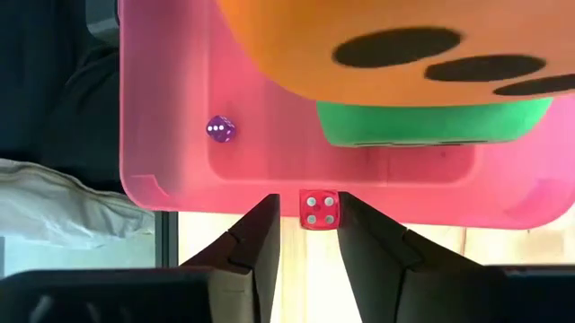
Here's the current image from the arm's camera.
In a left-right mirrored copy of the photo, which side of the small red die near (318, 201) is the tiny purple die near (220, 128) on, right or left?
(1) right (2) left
1

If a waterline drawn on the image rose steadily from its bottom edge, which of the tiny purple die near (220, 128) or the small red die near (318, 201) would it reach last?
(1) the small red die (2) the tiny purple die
2

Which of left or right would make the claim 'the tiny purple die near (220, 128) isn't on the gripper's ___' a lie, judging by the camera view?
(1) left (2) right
1

